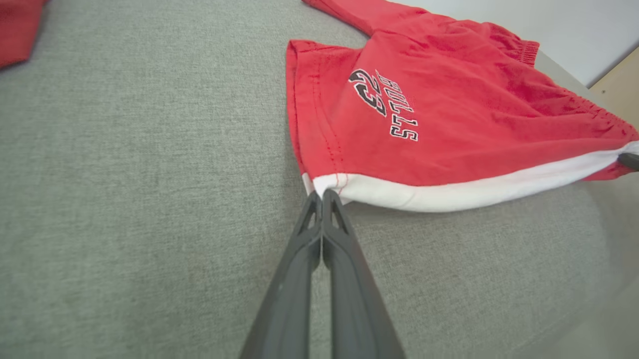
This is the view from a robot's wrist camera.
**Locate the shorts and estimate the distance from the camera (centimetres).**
(439, 115), 19.0 cm

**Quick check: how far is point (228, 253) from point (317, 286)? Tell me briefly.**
Going straight from point (228, 253) to point (317, 286) covers 4.3 cm.

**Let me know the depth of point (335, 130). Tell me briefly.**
The distance from the camera to point (335, 130) is 13.4 cm.

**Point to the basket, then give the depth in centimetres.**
I can't find the basket in this picture.

